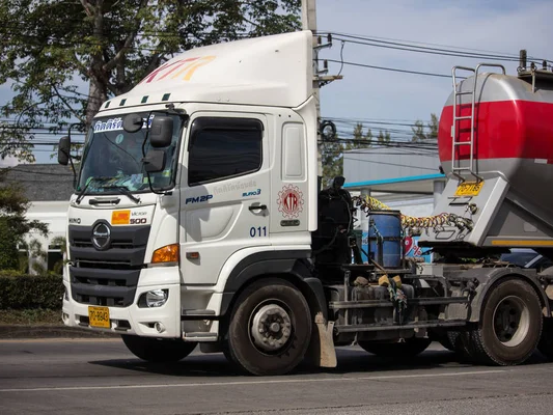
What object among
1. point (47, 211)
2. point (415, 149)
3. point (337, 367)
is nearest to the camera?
point (337, 367)

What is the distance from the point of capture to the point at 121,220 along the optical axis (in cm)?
922

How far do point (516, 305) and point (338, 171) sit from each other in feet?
220

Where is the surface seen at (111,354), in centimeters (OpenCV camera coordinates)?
(-242, 215, 1283)

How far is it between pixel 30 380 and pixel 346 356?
5.15 metres

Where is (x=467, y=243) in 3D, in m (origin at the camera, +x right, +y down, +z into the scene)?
(2.55, 0.48, 11.67)

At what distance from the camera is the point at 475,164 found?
1181cm

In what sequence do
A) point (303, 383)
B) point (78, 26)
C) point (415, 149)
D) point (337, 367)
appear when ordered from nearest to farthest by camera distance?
point (303, 383), point (337, 367), point (78, 26), point (415, 149)

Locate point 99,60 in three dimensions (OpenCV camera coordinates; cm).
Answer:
(-410, -339, 2019)

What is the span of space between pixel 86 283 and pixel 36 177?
43283mm

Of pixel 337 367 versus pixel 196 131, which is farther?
pixel 337 367

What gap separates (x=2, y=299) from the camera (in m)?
17.0

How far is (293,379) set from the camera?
953 cm

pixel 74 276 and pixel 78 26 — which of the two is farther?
pixel 78 26

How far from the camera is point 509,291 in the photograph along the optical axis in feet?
37.7

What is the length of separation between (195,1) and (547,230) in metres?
11.0

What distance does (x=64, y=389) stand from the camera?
8.35 meters

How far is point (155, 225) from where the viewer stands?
9054 mm

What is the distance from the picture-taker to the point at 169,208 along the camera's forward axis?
9.08 metres

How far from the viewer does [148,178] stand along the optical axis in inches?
356

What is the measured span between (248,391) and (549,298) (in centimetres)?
526

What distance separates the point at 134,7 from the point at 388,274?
1173 centimetres
